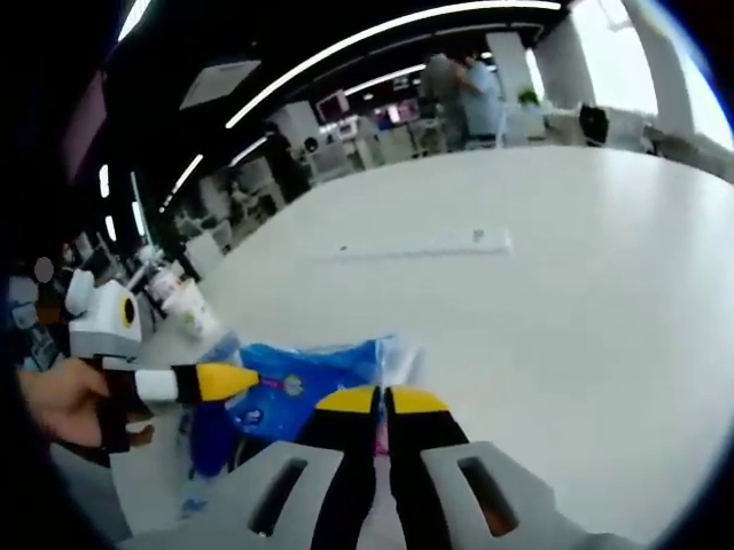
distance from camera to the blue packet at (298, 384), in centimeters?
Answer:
It's roughly 15.5 cm from the lens.
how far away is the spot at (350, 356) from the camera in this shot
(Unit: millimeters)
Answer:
146 mm from the camera.
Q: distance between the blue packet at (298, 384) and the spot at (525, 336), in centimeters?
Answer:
I'd say 17.2 cm.
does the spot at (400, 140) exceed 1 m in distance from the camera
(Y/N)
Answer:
Y
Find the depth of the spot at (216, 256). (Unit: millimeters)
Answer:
About 1675 mm from the camera.
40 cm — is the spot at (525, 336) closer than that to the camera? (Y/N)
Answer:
Y
